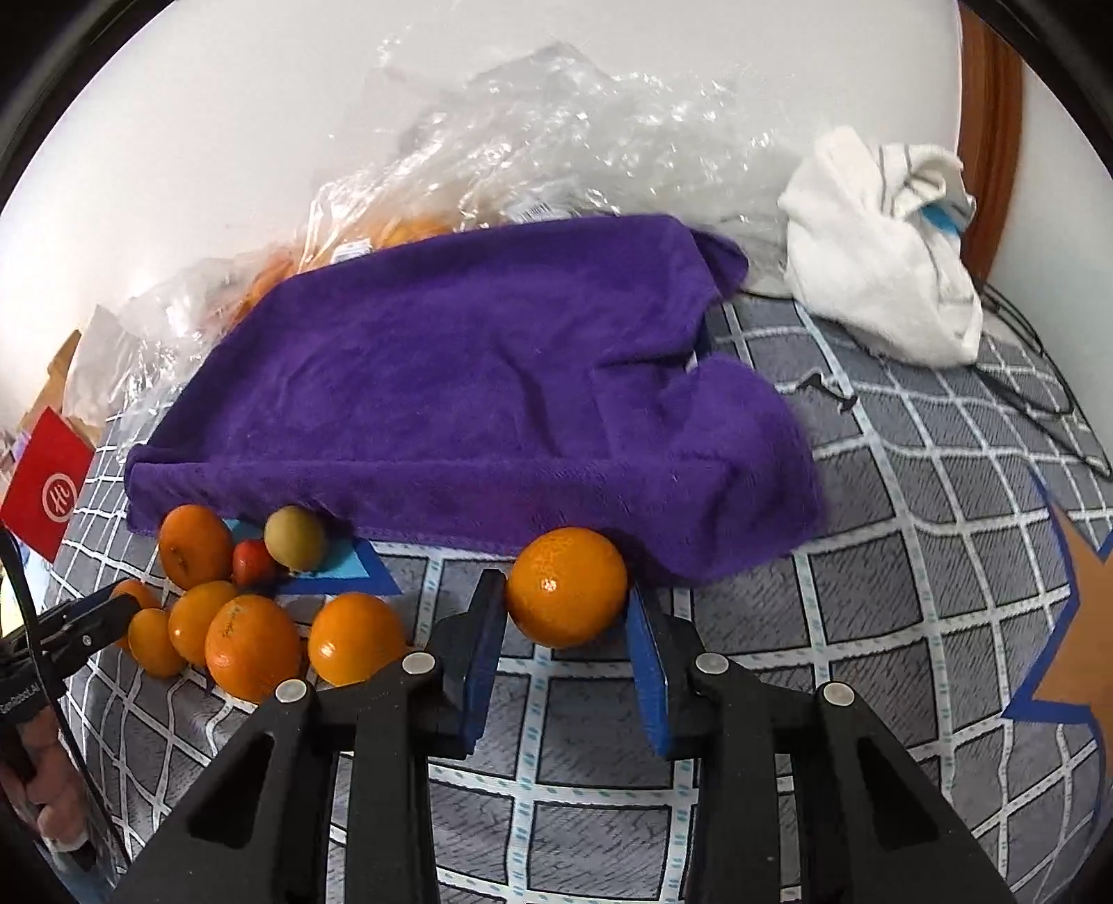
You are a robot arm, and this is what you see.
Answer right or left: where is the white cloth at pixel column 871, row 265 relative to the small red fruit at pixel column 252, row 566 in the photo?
Right
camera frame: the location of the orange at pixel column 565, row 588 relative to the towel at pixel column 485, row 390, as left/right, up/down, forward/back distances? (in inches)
1.4 inches right, 2.6 inches down and 3.6 inches back
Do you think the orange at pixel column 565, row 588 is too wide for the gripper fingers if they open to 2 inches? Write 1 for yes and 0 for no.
0
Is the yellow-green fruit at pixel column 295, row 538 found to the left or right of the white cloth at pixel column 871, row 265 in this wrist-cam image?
Left
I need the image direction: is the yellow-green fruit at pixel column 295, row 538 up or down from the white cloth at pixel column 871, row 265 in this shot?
Down
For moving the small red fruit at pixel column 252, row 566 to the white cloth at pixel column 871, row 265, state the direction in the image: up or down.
Up
